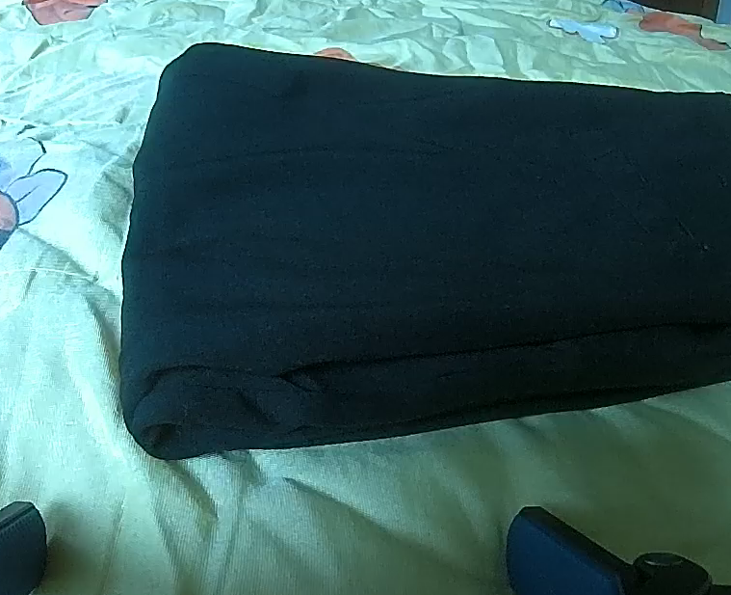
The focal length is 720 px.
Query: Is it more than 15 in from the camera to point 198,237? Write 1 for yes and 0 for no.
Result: 0
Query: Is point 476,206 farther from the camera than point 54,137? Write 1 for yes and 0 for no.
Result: 0
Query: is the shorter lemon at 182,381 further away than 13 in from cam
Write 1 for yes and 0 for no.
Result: not visible
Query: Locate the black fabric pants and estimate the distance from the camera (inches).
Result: 446,240, 8.2 in
